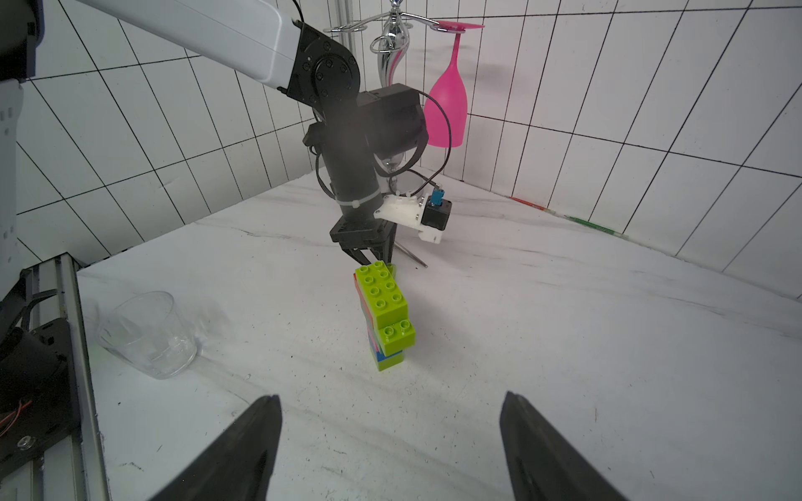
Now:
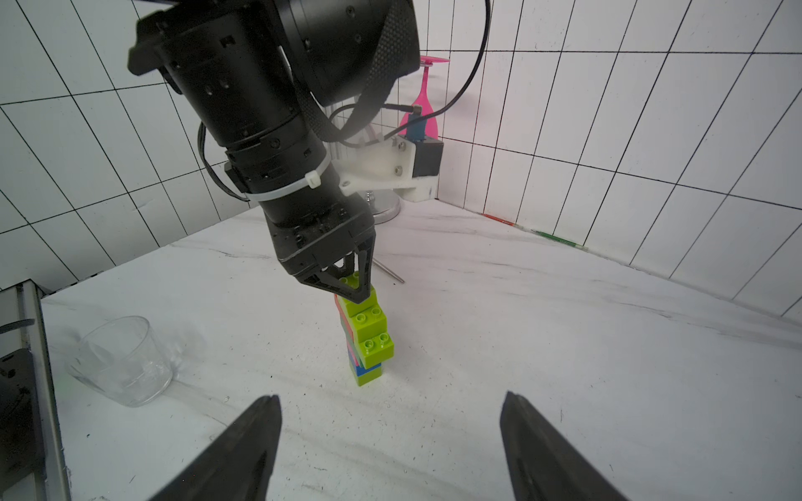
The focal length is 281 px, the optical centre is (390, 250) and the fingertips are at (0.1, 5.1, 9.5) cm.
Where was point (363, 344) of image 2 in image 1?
[383, 330]
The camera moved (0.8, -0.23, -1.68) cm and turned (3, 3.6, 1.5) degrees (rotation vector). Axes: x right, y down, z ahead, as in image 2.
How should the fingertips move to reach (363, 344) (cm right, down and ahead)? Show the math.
Same point in image 1: (383, 330)
Lens distortion: small
With the camera's turn undone = (383, 330) rotated by (-3, -3.6, -1.5) degrees = (367, 347)
Shift in x = 367 - 363 = 4 px, too small to triangulate
Depth by eye ~ 27.1 cm
Right of the camera ~ -2.6 cm
Down from the camera ~ 8.4 cm
Offset = (right, down, depth) - fingertips = (-2.6, 8.4, 27.1) - (0.1, 5.1, 9.5) = (-2.7, 3.3, 17.6) cm
If I closed now, would that point be between the fingertips? no
